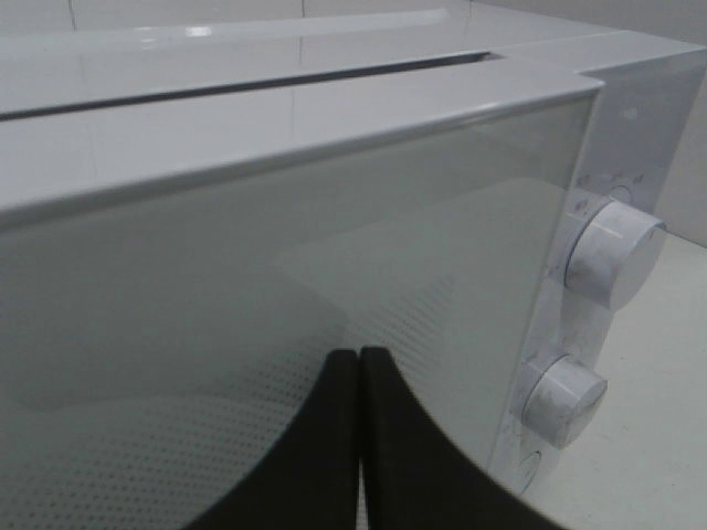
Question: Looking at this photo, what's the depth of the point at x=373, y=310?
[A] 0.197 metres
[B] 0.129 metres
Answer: [B]

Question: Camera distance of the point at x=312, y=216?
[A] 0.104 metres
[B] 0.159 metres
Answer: [A]

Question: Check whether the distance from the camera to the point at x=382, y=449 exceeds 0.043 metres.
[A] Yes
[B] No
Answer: [A]

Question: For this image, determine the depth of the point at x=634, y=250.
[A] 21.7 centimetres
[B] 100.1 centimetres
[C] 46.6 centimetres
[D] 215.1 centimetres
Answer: [A]

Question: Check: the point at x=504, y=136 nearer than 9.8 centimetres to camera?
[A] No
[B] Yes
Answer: [A]

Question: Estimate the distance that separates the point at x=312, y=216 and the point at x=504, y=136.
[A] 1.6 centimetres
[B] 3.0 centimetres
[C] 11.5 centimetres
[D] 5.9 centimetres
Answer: [D]

